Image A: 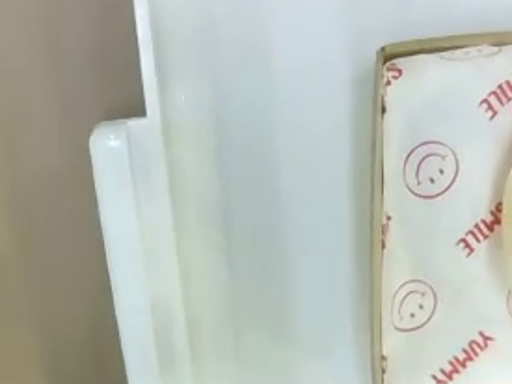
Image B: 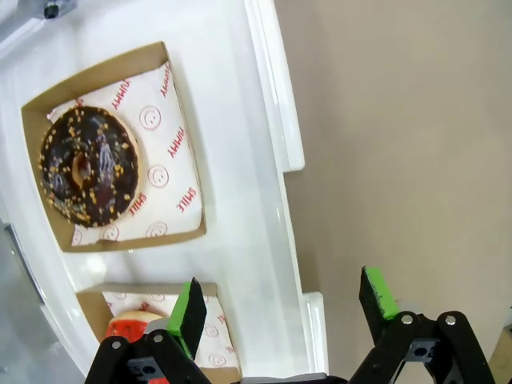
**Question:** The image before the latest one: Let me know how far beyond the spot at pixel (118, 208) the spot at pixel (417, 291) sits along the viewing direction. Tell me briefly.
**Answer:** The spot at pixel (417, 291) is 0.036 meters farther back.

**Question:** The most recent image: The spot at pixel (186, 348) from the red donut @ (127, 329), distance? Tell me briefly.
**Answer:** Somewhere around 0.156 meters.

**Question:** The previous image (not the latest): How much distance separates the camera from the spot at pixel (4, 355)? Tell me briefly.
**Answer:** Its depth is about 0.218 meters.

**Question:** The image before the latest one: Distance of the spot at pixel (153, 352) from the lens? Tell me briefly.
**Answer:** That's 0.191 meters.

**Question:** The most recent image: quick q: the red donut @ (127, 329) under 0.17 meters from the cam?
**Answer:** no

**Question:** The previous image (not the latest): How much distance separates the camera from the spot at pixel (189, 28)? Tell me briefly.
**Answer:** Looks like 0.184 meters.

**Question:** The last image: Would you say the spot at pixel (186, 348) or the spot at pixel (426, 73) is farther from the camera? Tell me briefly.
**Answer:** The spot at pixel (426, 73) is further.

